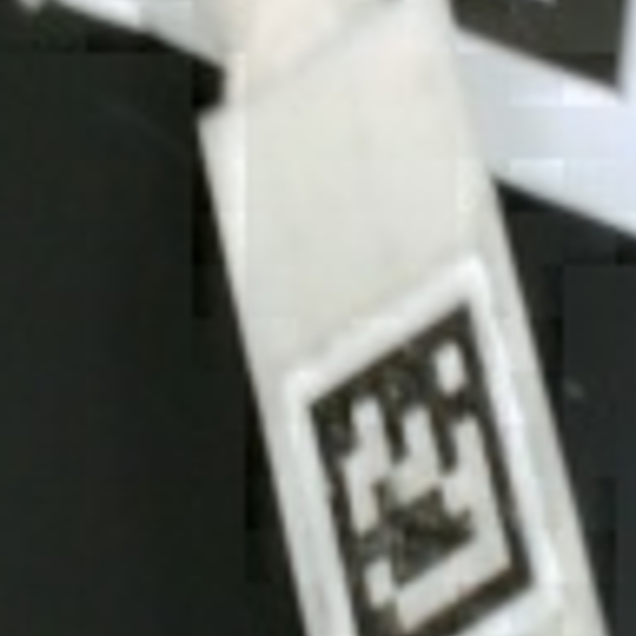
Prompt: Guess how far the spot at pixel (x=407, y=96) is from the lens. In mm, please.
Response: approximately 121 millimeters

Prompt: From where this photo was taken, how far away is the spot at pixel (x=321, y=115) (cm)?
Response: approximately 12.1 centimeters

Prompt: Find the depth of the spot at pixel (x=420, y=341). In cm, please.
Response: approximately 11.6 centimeters

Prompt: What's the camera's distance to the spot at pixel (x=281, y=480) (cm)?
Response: approximately 11.6 centimeters

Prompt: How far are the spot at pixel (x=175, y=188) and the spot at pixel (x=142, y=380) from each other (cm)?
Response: approximately 1.7 centimeters

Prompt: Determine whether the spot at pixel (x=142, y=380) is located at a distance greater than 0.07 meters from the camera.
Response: yes

